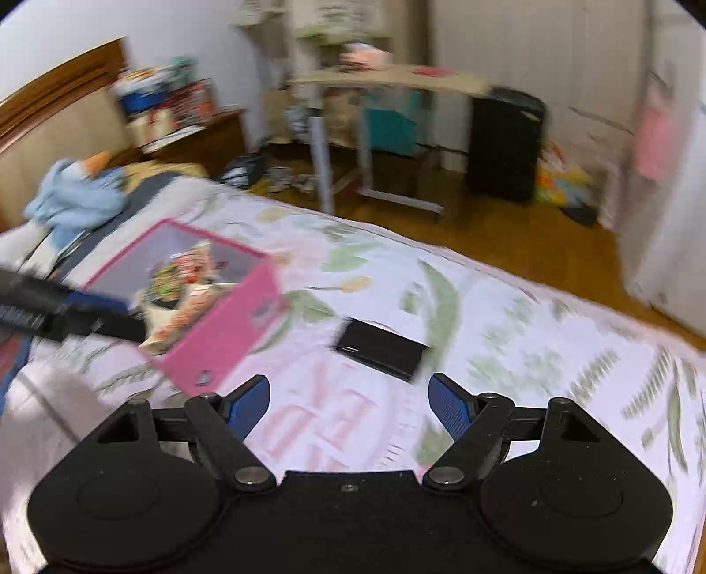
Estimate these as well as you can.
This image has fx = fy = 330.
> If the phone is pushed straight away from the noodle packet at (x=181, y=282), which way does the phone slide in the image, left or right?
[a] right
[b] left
a
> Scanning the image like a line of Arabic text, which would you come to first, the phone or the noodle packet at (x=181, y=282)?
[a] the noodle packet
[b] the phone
b
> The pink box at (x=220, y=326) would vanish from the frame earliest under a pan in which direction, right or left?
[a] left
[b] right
b
